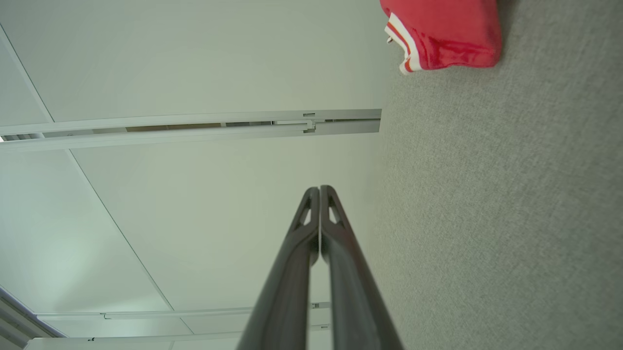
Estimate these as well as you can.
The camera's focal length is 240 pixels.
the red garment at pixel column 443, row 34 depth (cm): 16.6
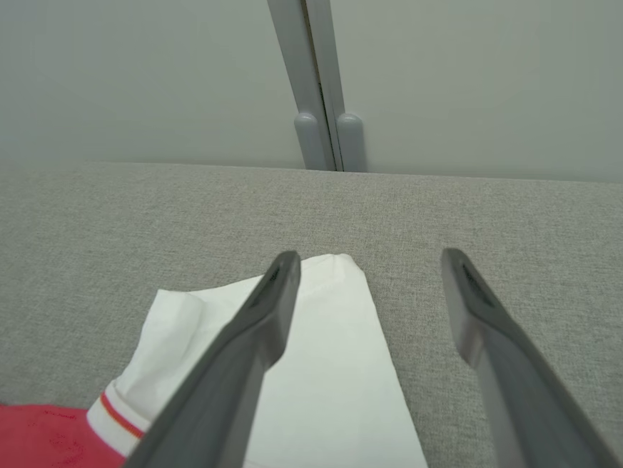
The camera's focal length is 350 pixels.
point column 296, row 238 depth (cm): 25.3
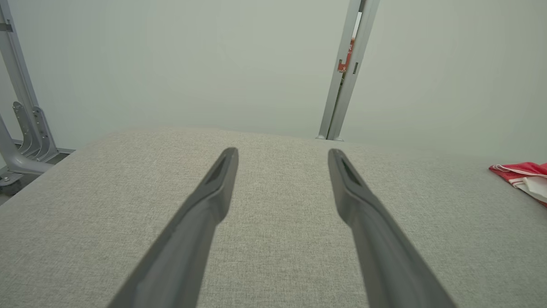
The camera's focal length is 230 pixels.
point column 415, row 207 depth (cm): 31.2
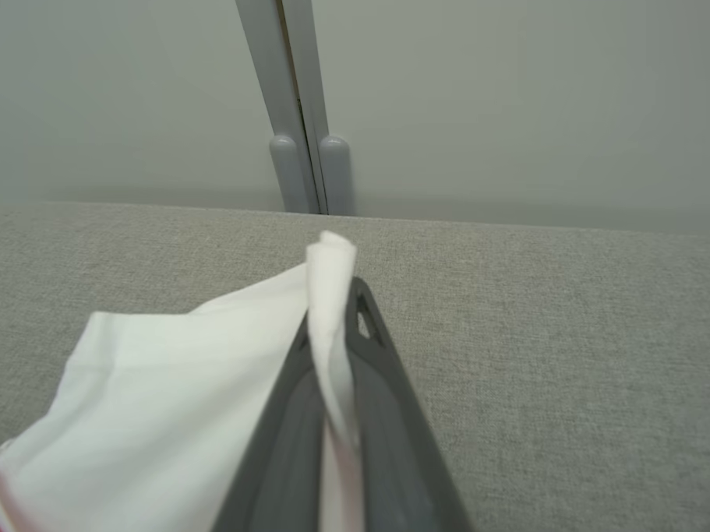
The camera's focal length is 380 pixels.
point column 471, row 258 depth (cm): 24.5
